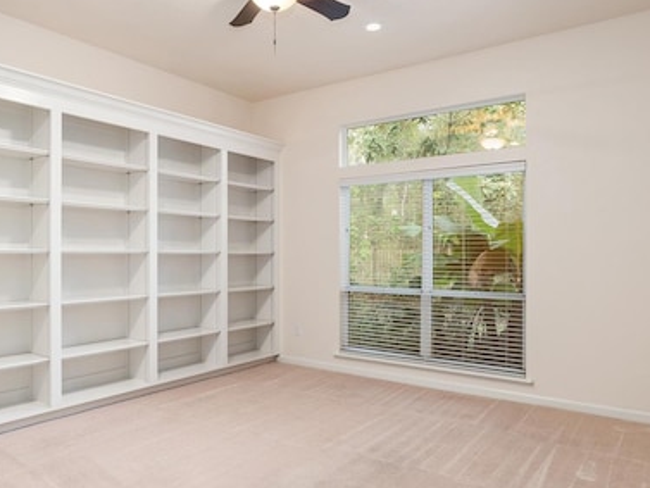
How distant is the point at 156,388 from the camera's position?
4.37 meters

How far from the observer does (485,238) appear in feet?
15.4

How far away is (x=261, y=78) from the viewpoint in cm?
527

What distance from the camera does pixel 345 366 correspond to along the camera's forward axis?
536cm

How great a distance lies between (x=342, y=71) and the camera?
5136 millimetres

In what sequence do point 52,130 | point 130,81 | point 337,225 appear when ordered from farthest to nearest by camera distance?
point 337,225 > point 130,81 > point 52,130

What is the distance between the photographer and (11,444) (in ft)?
10.1

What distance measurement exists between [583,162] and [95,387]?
4280 mm

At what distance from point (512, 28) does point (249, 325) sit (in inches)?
142

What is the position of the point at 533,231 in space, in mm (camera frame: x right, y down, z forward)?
(1669, -96, 4469)

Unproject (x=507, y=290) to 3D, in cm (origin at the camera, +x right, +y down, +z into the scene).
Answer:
(152, 40, 462)

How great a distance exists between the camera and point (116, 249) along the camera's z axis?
13.4 ft

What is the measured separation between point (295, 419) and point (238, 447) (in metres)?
0.68

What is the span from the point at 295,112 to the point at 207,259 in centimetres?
191

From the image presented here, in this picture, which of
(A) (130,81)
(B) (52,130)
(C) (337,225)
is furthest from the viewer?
(C) (337,225)

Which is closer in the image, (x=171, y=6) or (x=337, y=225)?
(x=171, y=6)

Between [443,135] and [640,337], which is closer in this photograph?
[640,337]

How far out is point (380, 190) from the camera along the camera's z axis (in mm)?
5286

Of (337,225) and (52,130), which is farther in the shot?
(337,225)

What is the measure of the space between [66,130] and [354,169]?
108 inches

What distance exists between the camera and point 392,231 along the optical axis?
5201mm

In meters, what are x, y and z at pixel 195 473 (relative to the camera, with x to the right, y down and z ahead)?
(-0.71, 1.25, 2.77)

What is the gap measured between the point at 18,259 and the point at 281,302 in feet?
9.51
